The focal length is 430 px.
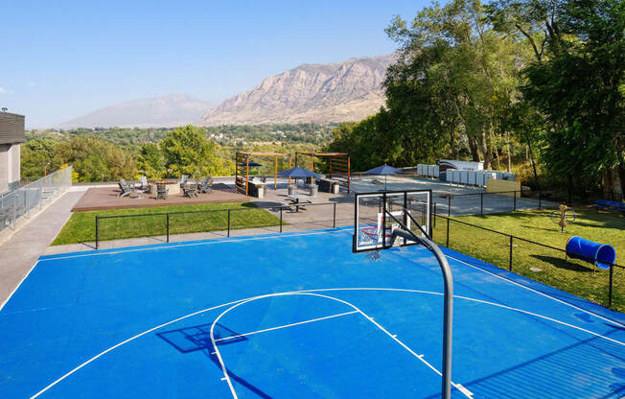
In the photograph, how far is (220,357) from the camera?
33.0 feet

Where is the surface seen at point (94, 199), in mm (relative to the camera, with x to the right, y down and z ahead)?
(-16466, -36, 32094)

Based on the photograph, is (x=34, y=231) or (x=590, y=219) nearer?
(x=34, y=231)

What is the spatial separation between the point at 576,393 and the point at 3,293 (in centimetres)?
1636

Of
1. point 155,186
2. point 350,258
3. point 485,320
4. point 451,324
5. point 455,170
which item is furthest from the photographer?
point 455,170

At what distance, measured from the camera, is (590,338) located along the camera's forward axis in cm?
1113

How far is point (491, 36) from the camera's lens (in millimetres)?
44094

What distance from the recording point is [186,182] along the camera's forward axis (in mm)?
37062

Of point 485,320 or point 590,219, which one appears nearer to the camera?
point 485,320

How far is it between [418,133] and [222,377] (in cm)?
5289

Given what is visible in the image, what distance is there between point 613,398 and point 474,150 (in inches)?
1841

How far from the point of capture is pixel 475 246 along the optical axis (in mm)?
20328

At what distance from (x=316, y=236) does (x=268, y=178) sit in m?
27.1

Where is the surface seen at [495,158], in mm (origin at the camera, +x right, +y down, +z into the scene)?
(25428, -5673, 59188)

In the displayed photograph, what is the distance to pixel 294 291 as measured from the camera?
47.1ft

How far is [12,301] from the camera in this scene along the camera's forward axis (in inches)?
521

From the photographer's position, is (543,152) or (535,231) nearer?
(535,231)

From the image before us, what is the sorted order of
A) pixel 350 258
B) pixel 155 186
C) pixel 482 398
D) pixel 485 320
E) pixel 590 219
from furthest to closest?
pixel 155 186
pixel 590 219
pixel 350 258
pixel 485 320
pixel 482 398

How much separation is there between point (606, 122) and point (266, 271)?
23981 mm

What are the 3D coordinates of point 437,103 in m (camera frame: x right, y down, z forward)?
(15.33, -11.81, 52.09)

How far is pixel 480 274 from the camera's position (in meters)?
16.2

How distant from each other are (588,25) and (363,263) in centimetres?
2319

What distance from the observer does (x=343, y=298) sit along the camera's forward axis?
1372 centimetres
